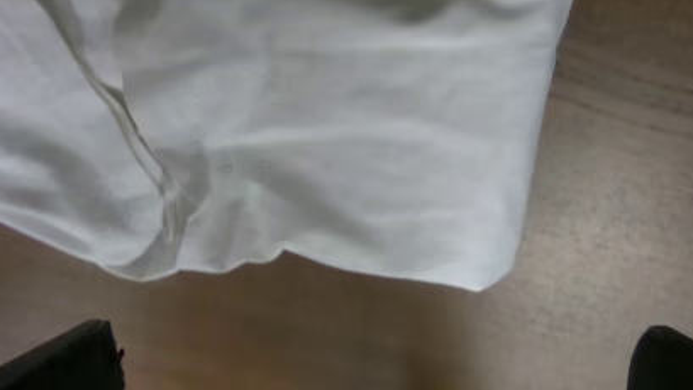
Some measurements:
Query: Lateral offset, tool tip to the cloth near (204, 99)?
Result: 7.1 centimetres left
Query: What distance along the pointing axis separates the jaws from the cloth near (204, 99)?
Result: 14.2 centimetres
